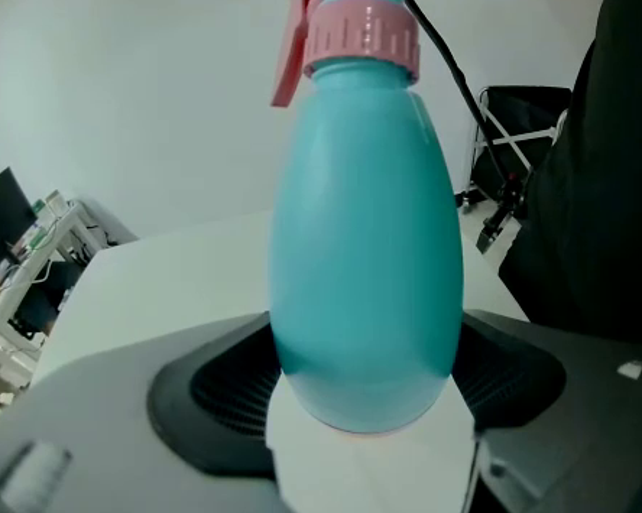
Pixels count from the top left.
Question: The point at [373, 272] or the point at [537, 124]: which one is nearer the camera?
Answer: The point at [373, 272].

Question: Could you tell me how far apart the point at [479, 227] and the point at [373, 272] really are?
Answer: Around 146.5 cm.

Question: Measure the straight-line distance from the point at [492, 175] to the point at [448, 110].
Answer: Around 43.7 cm.

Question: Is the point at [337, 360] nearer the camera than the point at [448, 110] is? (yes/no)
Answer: Yes.

